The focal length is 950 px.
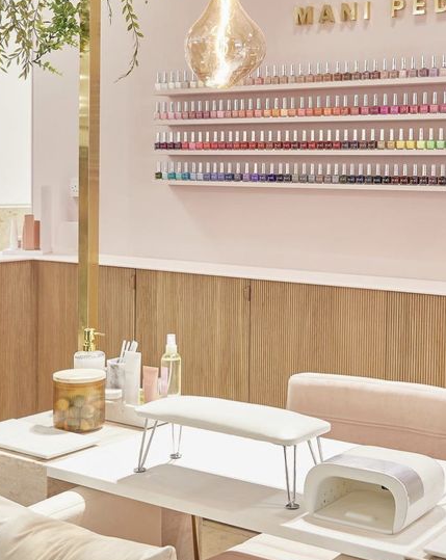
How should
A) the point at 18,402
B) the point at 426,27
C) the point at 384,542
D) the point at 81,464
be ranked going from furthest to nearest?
the point at 18,402
the point at 426,27
the point at 81,464
the point at 384,542

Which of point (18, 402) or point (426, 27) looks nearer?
point (426, 27)

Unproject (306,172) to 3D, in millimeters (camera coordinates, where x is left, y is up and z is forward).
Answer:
(-393, 505, 4494)

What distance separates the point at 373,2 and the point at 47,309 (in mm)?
2182

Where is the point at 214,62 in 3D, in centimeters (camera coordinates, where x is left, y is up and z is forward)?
(2, 56, 247)

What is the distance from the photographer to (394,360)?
3.80 metres

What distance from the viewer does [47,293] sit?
192 inches

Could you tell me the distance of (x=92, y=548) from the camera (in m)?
1.58

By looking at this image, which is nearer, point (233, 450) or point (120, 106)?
point (233, 450)

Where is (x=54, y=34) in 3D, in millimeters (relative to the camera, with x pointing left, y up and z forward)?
(673, 983, 3876)

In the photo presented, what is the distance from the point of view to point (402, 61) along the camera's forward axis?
4.19 meters

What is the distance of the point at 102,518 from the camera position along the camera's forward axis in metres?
2.22

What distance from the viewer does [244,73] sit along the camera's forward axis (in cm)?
254

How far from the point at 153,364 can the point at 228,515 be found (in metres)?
2.54

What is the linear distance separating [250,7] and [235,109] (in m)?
0.51

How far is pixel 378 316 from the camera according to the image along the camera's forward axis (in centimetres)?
384

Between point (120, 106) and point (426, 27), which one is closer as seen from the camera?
point (426, 27)

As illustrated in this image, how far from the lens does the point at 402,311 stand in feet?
12.4

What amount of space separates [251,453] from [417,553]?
733mm

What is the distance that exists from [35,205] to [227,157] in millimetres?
1315

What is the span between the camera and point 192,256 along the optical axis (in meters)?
4.97

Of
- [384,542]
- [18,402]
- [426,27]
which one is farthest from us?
[18,402]

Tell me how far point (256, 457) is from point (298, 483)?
23cm
